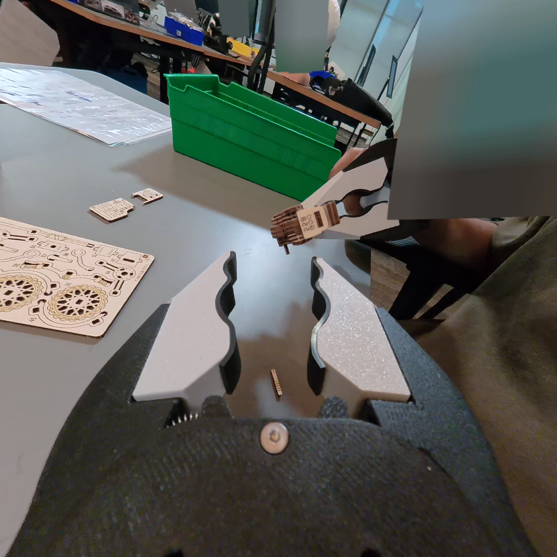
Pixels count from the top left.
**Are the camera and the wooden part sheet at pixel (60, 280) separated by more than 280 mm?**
no

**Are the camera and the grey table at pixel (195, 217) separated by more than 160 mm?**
yes

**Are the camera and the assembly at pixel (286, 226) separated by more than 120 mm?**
yes

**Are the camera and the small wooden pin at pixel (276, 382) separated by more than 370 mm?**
no

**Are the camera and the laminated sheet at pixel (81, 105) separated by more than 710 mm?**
no

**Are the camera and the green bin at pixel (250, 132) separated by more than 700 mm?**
no

